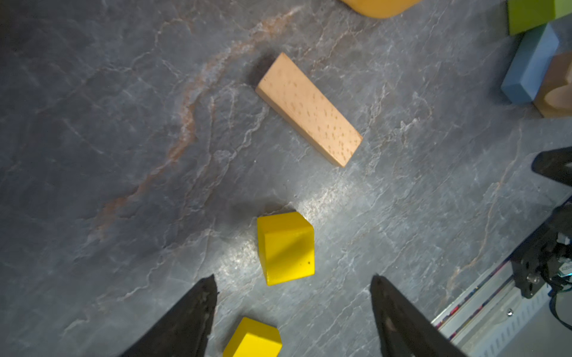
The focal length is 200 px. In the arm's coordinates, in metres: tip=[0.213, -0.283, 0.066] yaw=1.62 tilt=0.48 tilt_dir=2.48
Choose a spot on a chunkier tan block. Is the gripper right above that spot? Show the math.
Chunkier tan block: pixel (287, 89)
Spot straight below the gripper: (276, 265)
Error right in the picture ≈ 0.011 m
Error up in the picture ≈ 0.096 m
Picture right, in the arm's axes = (cos(yaw), sin(yaw)) = (cos(1.62), sin(1.62)) = (-0.049, 0.999)
Picture up, in the arm's axes = (-sin(yaw), cos(yaw)) = (-0.999, -0.049)
Move = error right · picture right + error up · picture up = 0.011 · (-0.049, 0.999) + 0.096 · (-0.999, -0.049) = (-0.096, 0.006) m
New position = tip + move = (0.213, -0.283) + (-0.096, 0.006) = (0.117, -0.277) m
Distance to move = √((-0.096)² + 0.006²) = 0.096 m
Lined up (within 0.02 m)? 0.096 ≥ 0.02, so no
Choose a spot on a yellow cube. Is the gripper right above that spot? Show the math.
Yellow cube: pixel (255, 341)
Spot straight below the gripper: (276, 265)
Error right in the picture ≈ -0.011 m
Error up in the picture ≈ -0.059 m
Picture right, in the arm's axes = (cos(yaw), sin(yaw)) = (cos(1.62), sin(1.62)) = (-0.049, 0.999)
Picture up, in the arm's axes = (-sin(yaw), cos(yaw)) = (-0.999, -0.049)
Move = error right · picture right + error up · picture up = -0.011 · (-0.049, 0.999) + (-0.059) · (-0.999, -0.049) = (0.059, -0.008) m
New position = tip + move = (0.213, -0.283) + (0.059, -0.008) = (0.272, -0.291) m
Distance to move = √(0.059² + (-0.008)²) = 0.060 m
Lined up (within 0.02 m)? 0.060 ≥ 0.02, so no
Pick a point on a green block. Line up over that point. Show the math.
Green block: pixel (521, 23)
Spot straight below the gripper: (276, 265)
Error right in the picture ≈ 0.231 m
Error up in the picture ≈ 0.168 m
Picture right, in the arm's axes = (cos(yaw), sin(yaw)) = (cos(1.62), sin(1.62)) = (-0.049, 0.999)
Picture up, in the arm's axes = (-sin(yaw), cos(yaw)) = (-0.999, -0.049)
Move = error right · picture right + error up · picture up = 0.231 · (-0.049, 0.999) + 0.168 · (-0.999, -0.049) = (-0.179, 0.223) m
New position = tip + move = (0.213, -0.283) + (-0.179, 0.223) = (0.034, -0.060) m
Distance to move = √((-0.179)² + 0.223²) = 0.286 m
Lined up to begin with (within 0.02 m)? 0.286 ≥ 0.02, so no
